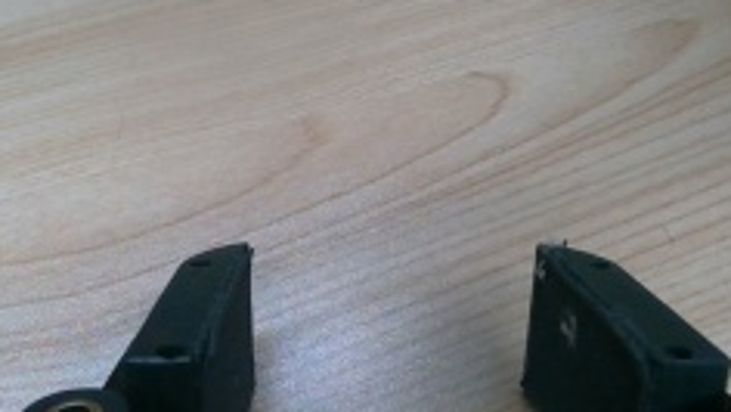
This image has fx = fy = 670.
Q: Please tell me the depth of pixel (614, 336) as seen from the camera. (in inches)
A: 2.8 inches.
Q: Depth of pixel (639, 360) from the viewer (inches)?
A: 2.7 inches.
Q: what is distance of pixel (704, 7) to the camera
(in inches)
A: 6.6 inches.
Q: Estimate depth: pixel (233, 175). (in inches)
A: 5.1 inches.
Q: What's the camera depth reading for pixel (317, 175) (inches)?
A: 5.2 inches.
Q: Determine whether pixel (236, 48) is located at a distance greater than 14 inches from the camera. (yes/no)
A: No.
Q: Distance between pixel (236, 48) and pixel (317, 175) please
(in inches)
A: 1.6 inches.
